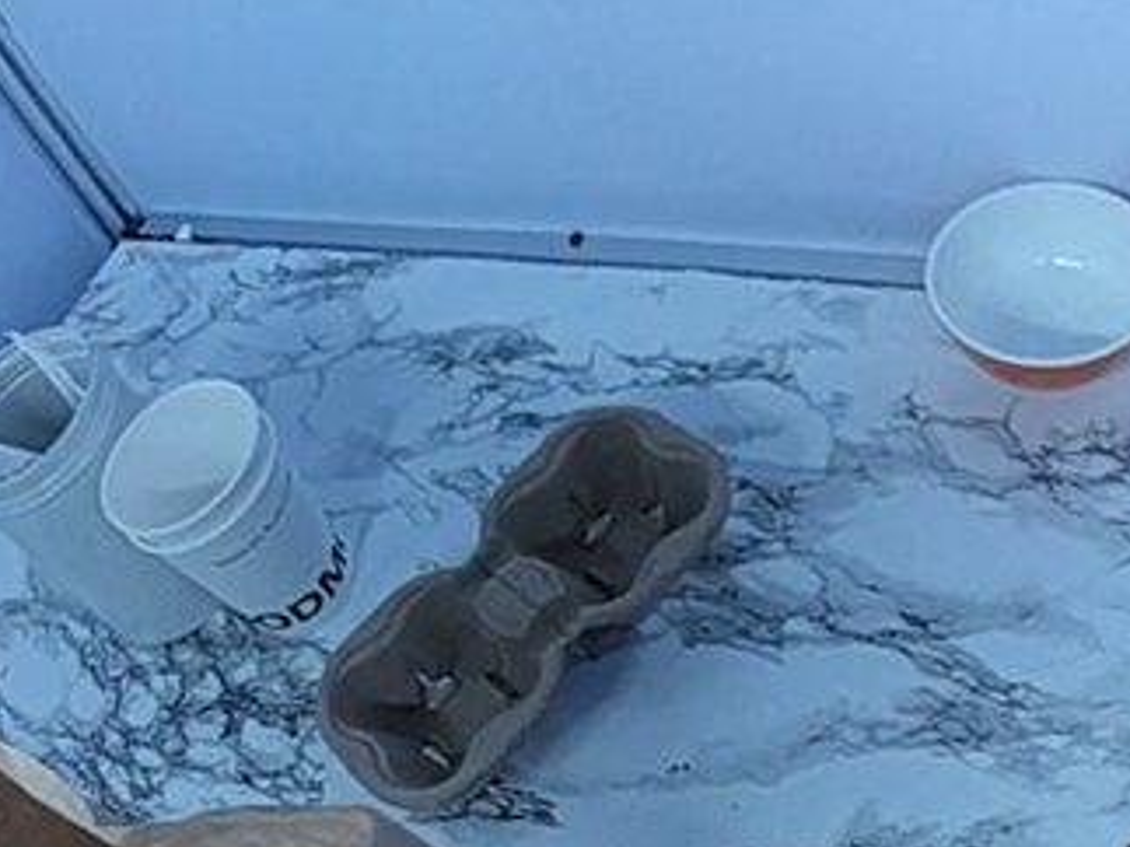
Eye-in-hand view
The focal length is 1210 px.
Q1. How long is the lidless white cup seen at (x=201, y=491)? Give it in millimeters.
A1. about 139 mm

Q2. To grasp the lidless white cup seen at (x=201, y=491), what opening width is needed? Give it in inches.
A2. about 2.8 in

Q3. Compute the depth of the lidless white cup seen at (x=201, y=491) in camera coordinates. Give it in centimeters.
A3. about 54.0 cm

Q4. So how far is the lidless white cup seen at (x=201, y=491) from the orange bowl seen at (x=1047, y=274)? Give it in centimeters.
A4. about 42.1 cm

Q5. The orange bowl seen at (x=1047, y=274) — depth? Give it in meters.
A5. about 0.565 m

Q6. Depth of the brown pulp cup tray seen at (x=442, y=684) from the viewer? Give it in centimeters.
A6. about 54.8 cm

